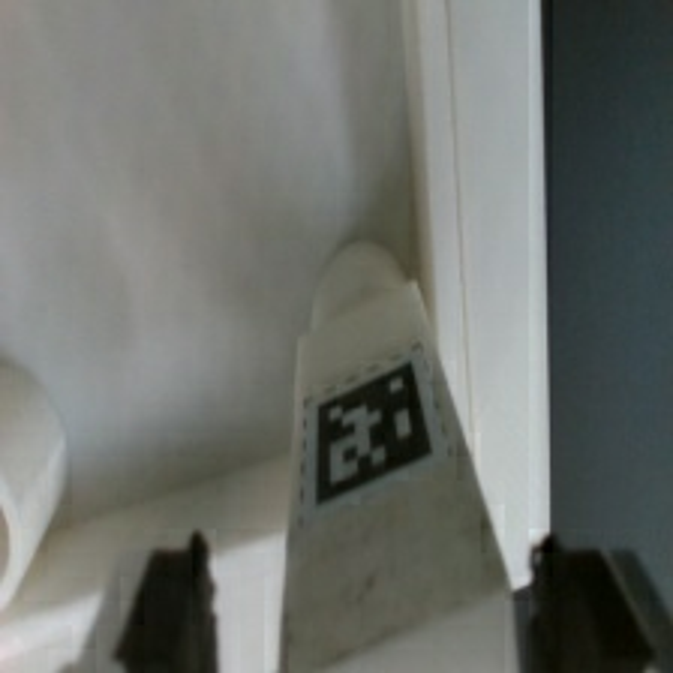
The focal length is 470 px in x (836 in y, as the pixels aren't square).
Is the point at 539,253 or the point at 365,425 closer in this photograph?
the point at 365,425

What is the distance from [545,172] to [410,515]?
102 mm

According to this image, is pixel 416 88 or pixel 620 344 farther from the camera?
pixel 620 344

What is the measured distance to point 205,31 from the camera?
132 mm

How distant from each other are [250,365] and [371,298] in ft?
0.168

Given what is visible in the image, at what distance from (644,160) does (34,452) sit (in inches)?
7.53

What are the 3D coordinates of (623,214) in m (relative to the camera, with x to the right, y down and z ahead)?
(0.088, -0.020, 0.148)

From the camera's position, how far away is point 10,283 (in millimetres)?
145

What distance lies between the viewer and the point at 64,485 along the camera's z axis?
6.14 inches

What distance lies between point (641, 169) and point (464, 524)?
0.390ft

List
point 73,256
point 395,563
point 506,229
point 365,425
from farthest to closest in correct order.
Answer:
1. point 73,256
2. point 506,229
3. point 365,425
4. point 395,563

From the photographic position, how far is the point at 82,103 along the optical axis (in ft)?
0.443

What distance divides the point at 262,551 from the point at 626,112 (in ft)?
0.425

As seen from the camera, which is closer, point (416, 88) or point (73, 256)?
point (416, 88)

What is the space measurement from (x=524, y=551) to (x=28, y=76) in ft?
0.525

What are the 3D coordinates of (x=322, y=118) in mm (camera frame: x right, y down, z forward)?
(-5, -35, 138)

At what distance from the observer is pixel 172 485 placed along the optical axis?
160 millimetres

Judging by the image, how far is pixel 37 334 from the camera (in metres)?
0.148

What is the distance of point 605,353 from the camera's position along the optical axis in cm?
15.7

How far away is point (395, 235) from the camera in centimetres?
14.5

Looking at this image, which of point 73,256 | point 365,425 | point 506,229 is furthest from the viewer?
point 73,256

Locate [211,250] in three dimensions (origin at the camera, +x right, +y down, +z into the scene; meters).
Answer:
(-0.039, -0.014, 0.145)

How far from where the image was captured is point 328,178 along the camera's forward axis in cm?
14.1
